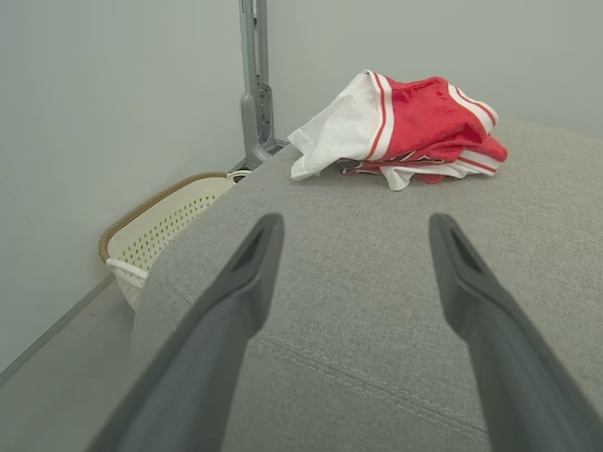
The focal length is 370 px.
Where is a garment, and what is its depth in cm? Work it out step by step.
Pixel: (398, 129)
Opposite edges: (307, 123), (496, 141)
Size in the image = √((496 - 307)² + (141 - 123)²) = 190 px
Actual size ≈ 19.4 cm
Depth = focal length · actual size / size in the image = 370 · 19.4 / 190 = 37.8 cm
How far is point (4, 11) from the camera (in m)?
0.370
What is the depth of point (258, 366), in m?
0.246
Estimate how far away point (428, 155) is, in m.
0.337
